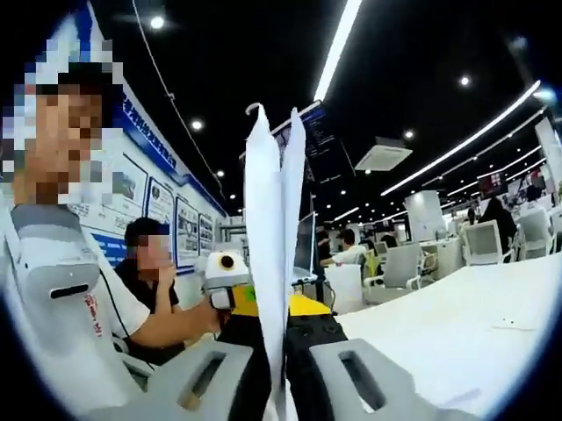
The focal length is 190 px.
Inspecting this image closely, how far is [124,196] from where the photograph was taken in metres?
1.269

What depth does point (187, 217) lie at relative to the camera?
115.05 inches

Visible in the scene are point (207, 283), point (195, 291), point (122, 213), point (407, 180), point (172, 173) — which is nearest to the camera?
point (207, 283)

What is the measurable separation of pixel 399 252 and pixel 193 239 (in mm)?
3233

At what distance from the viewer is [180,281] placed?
2.308m

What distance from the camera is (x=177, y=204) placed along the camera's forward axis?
2562 millimetres

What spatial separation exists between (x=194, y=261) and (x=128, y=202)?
1926 millimetres

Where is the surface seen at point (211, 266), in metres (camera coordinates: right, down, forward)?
(-0.112, 0.085, 0.272)

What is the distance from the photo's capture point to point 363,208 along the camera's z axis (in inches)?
196.54

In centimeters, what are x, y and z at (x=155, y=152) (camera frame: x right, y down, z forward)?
(-156.5, -76.4, 183.3)

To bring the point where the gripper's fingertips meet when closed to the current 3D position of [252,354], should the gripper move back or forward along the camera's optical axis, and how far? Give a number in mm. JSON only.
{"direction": "back", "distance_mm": 64}

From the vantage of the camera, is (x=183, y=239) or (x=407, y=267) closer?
(x=407, y=267)

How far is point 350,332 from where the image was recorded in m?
0.392

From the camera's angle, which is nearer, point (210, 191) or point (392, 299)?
point (392, 299)

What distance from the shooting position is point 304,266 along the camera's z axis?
2.355 feet

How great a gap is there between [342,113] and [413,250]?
2203 mm

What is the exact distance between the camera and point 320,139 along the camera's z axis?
711mm

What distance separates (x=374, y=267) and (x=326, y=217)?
9.187 feet

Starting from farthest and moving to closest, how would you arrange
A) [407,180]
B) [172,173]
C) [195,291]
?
[407,180]
[195,291]
[172,173]

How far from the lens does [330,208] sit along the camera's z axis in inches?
206.14

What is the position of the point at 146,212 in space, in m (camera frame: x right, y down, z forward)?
(-1.499, -0.006, 1.659)

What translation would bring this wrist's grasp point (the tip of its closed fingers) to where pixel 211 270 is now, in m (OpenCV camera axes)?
(-0.122, 0.035, 0.140)

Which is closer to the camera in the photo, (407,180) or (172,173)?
(172,173)

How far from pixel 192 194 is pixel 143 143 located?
1.774m

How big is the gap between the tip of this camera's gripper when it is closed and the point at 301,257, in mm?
672

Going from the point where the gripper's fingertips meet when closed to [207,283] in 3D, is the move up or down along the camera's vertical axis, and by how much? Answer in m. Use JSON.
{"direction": "down", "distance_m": 0.055}

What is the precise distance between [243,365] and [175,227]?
281.1cm
